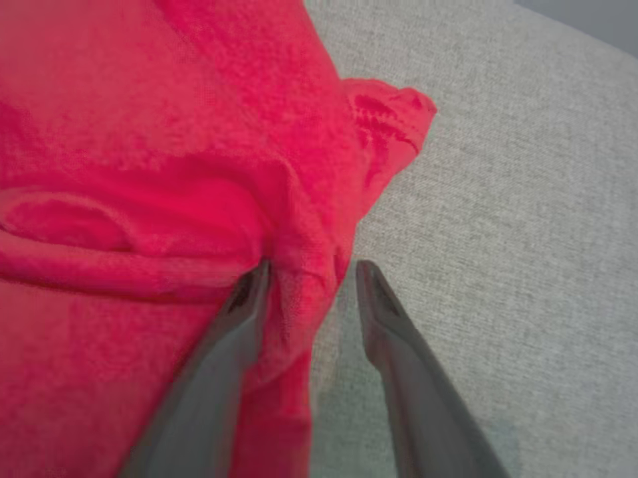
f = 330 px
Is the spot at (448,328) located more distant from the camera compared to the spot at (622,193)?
no
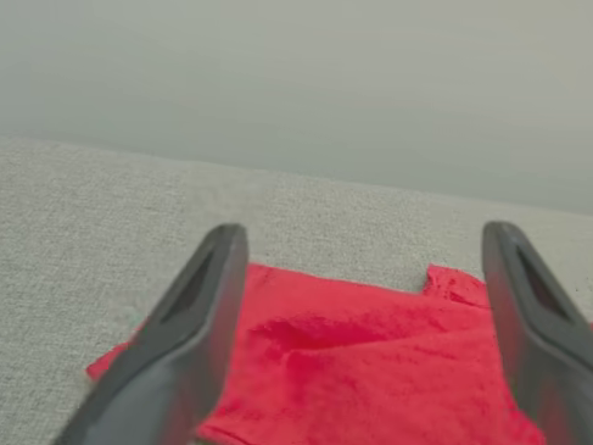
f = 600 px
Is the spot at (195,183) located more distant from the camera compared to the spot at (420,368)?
yes
